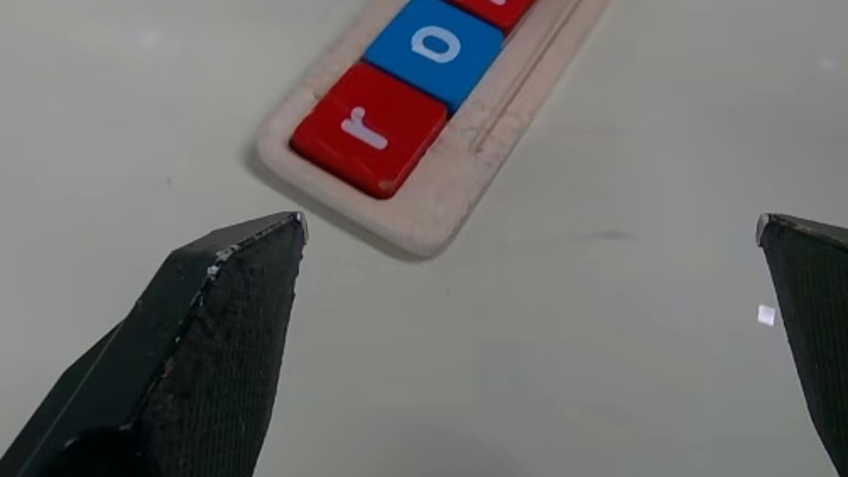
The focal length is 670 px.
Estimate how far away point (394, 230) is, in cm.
16.6
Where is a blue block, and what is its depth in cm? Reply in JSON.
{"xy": [433, 46], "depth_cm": 19.0}
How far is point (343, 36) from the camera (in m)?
0.192
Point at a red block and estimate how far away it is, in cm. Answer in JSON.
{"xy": [369, 131], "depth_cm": 17.4}
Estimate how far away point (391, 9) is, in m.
0.199
